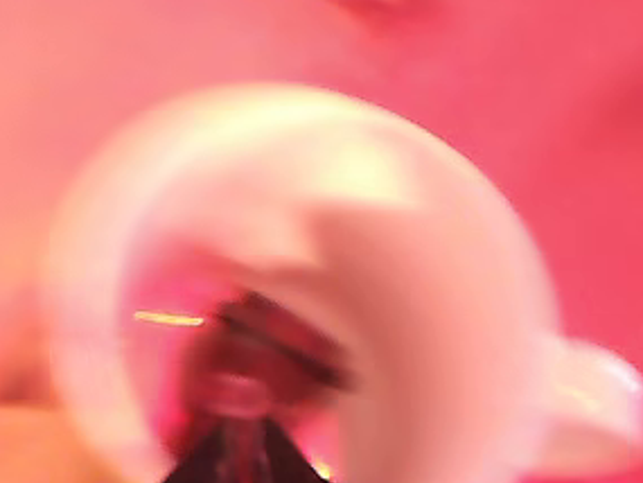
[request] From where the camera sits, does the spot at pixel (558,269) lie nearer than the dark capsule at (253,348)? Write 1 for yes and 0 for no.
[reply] 0
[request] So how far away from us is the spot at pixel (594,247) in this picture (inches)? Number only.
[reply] 11.3
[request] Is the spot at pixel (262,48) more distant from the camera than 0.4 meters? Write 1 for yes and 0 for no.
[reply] 0
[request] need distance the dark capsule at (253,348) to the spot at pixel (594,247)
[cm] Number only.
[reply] 10.5
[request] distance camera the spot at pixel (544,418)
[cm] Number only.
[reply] 18.0
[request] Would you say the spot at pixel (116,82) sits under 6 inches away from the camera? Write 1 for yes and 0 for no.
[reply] 0
